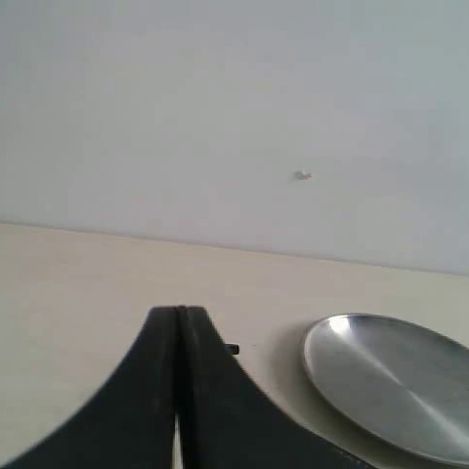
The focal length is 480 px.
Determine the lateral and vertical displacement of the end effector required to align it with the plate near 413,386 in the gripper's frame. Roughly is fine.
Right: 22 cm, down: 24 cm.

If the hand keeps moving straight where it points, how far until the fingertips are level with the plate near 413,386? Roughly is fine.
27 cm.

